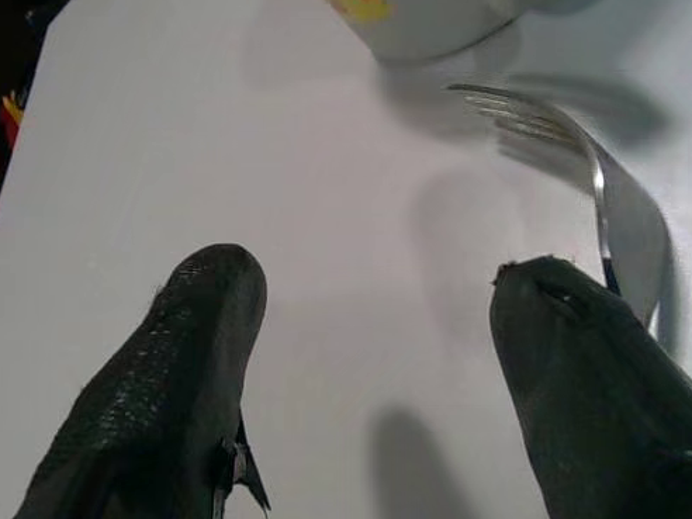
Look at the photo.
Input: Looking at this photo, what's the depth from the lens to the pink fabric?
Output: I can't tell, because I don't see any pink fabric.
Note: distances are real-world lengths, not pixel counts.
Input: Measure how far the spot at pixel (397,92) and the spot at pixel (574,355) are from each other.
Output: About 14 cm, straight-line.
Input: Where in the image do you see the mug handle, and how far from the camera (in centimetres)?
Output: I'd need a view that shows the mug handle, and this one doesn't.
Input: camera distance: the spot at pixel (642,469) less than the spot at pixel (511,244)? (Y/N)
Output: Y
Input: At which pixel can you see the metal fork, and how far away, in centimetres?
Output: (609,194), 12 cm
